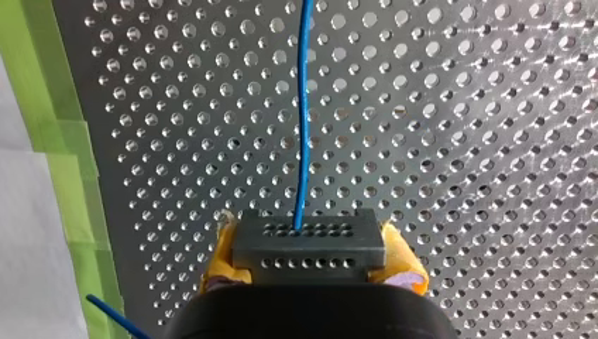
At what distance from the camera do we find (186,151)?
12.68 inches

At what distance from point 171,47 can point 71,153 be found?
0.400 feet

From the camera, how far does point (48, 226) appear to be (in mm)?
368

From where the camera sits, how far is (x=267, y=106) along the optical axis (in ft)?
0.988

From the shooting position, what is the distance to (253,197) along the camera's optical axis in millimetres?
330

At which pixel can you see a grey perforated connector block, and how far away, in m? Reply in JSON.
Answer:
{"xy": [308, 238], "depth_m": 0.118}

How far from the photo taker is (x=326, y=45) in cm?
28.0

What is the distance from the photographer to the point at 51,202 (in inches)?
14.01

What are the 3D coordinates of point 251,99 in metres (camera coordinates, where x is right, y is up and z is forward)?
(-0.035, 0.058, 0.300)

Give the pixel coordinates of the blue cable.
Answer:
[303,127]

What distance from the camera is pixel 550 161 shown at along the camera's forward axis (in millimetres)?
296

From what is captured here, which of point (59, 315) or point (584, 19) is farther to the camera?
point (59, 315)

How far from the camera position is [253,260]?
11.6 centimetres

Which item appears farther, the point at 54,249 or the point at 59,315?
the point at 59,315

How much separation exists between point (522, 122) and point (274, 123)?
0.168 metres

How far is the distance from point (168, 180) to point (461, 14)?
0.780 ft

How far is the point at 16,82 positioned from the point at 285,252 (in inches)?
11.98

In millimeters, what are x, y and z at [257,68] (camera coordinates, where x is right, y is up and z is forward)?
(-30, 77, 291)
